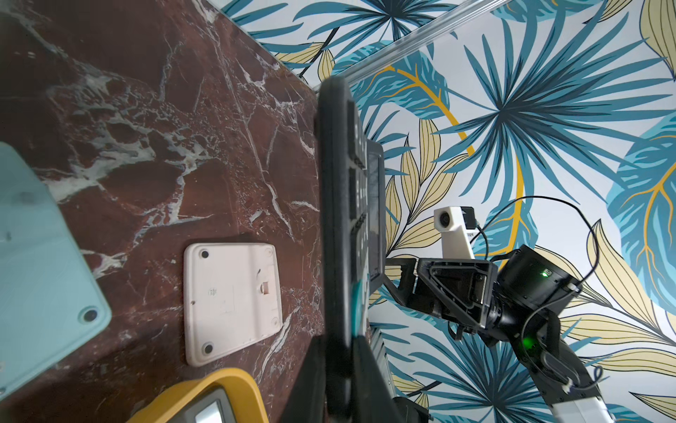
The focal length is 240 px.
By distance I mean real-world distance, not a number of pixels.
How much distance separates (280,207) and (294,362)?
244 mm

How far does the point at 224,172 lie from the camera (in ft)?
1.12

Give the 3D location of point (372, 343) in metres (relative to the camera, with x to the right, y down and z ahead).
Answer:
(0.099, 0.353, 0.672)

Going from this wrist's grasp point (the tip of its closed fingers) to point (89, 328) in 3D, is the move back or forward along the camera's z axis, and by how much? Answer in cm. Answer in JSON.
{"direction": "forward", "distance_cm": 8.1}

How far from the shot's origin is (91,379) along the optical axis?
7.09 inches

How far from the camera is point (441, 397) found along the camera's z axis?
2.243 ft

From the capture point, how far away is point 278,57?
0.60 metres

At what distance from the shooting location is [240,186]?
36.2 cm

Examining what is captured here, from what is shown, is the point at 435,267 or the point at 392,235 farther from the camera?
the point at 392,235

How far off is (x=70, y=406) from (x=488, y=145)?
2.555ft

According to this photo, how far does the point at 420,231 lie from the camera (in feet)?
2.23

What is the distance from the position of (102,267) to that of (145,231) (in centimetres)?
4.4

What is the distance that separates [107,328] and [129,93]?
21.6 centimetres

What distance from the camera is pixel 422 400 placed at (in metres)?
0.71

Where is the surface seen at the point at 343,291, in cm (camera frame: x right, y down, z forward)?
(0.2, 2.5, 7.7)

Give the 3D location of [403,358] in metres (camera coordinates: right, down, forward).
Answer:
(0.202, 0.423, 0.724)

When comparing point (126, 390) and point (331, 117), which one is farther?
point (126, 390)

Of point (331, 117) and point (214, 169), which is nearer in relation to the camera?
point (331, 117)

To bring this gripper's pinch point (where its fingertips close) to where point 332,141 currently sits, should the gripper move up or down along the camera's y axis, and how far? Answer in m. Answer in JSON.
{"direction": "up", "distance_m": 0.070}

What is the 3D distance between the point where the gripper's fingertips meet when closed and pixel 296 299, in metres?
0.35

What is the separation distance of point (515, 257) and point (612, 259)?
1.360 ft

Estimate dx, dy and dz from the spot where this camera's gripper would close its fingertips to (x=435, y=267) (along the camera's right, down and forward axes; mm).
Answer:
(102, 5, 153)

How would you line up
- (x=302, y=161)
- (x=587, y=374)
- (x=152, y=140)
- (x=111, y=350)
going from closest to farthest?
(x=111, y=350)
(x=152, y=140)
(x=587, y=374)
(x=302, y=161)

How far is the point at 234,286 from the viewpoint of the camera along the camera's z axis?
0.28 metres

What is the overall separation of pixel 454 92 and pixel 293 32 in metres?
0.43

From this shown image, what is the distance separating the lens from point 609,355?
1.736 ft

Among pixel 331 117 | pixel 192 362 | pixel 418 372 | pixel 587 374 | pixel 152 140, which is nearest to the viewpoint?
pixel 331 117
